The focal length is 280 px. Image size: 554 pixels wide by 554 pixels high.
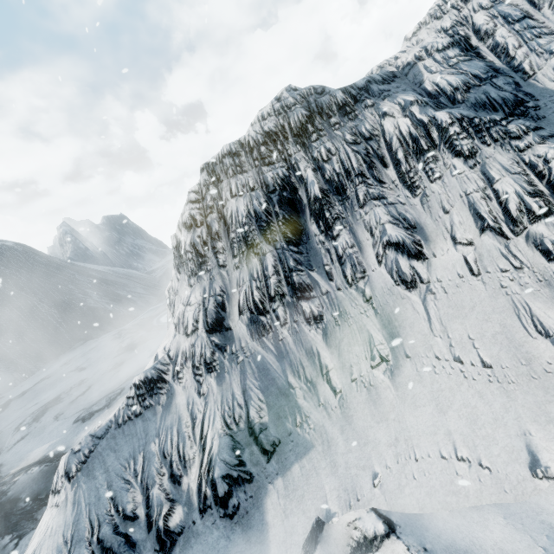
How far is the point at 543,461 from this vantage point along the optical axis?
2.46 metres

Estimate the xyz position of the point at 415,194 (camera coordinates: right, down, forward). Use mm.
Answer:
(2361, -1405, 4707)

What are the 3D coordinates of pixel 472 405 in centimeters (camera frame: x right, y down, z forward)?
(213, 140, 302)

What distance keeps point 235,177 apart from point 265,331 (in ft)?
11.1

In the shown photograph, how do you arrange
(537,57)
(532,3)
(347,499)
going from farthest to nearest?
(532,3), (537,57), (347,499)

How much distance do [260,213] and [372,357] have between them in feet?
10.6

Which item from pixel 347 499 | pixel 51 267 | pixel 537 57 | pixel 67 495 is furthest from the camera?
pixel 51 267

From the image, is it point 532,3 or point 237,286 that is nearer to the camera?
point 237,286

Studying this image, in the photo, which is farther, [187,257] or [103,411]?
[103,411]

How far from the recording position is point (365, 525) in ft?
8.71

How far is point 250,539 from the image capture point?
304 centimetres

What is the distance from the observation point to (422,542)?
237 centimetres

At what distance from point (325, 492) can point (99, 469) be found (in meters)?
3.26

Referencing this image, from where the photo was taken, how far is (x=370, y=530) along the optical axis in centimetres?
260

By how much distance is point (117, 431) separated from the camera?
14.5 feet

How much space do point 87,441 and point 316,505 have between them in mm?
3610

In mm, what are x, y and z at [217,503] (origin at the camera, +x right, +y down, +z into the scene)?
(-711, 2713, 3320)

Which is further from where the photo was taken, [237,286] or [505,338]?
[237,286]

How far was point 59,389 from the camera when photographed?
40.2 ft

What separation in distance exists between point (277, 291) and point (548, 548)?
3779 mm

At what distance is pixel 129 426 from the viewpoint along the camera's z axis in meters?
4.46

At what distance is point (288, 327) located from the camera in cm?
462

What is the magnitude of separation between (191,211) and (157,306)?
19.1 meters
